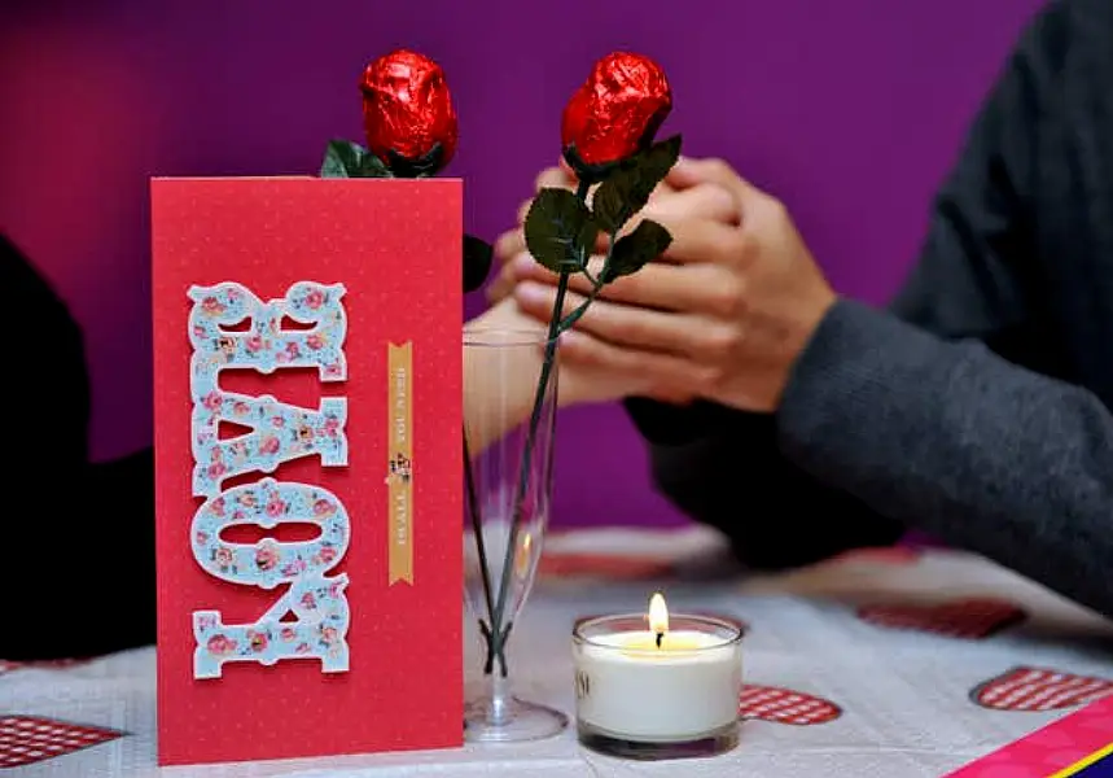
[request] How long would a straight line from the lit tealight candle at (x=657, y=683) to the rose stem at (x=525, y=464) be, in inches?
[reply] Roughly 4.1 inches
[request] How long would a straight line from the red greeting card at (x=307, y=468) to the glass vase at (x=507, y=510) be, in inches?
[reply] Roughly 3.4 inches
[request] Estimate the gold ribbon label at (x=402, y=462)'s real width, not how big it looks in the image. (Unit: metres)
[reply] Roughly 0.009 metres
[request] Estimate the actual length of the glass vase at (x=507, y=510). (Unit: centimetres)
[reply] Roughly 16.1 centimetres
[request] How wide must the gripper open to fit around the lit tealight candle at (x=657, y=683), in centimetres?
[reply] Roughly 6.3 centimetres
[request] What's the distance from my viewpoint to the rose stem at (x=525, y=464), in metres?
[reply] Roughly 0.960 metres
